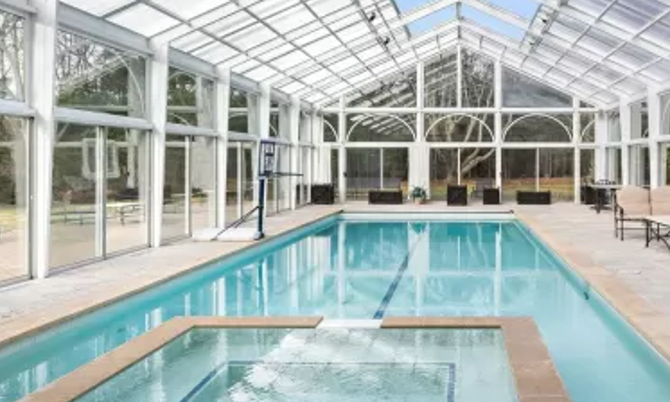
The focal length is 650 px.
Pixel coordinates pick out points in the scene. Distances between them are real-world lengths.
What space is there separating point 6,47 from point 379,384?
5.67 metres

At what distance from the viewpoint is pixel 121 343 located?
5762 millimetres

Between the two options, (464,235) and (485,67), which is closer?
(464,235)

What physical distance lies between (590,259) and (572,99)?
496 inches

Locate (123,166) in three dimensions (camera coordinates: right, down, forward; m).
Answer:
(-2.89, -0.52, 9.97)

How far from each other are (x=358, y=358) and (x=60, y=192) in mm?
5120

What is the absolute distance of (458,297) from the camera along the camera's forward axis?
7.14 metres

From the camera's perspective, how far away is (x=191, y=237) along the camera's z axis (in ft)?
39.5

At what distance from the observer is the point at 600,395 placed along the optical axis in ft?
13.0

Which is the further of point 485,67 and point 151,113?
point 485,67

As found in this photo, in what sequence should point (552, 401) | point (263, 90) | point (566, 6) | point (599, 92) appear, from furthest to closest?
point (599, 92), point (263, 90), point (566, 6), point (552, 401)

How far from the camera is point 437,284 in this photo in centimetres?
799

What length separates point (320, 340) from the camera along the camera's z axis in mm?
5432

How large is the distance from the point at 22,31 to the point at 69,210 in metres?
2.24

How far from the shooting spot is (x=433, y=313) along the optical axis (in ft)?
20.8

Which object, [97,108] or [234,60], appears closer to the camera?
[97,108]

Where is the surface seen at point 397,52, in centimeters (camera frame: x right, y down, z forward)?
(185, -426, 1860)

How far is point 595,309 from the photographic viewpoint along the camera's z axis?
20.1 ft

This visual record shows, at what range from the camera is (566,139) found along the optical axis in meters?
19.8

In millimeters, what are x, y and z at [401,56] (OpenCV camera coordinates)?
(2025, -4307, 19248)

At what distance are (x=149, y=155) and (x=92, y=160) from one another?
1359mm

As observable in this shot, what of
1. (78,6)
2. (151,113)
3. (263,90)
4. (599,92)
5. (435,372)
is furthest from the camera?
(599,92)

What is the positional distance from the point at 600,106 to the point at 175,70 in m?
13.0
